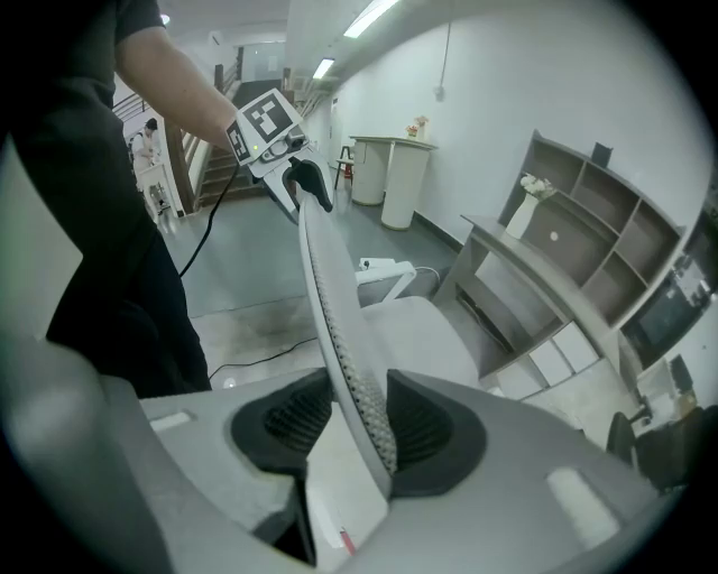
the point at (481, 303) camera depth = 98.4 centimeters
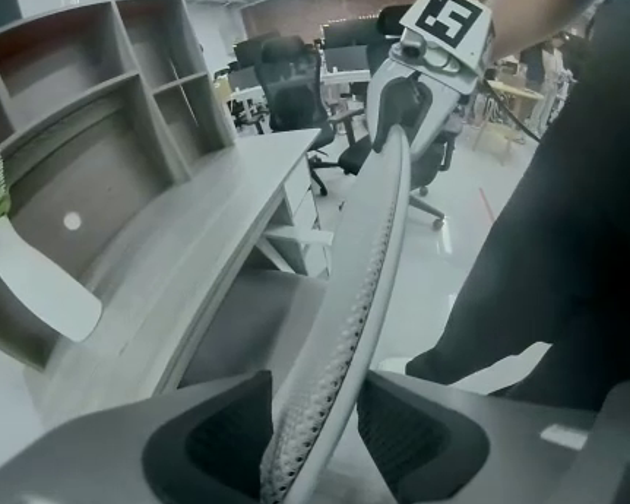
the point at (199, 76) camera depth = 59.7 centimeters
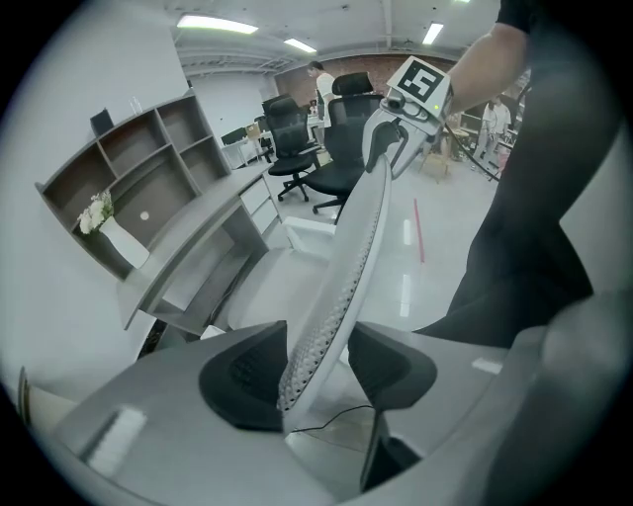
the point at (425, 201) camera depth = 145.1 centimeters
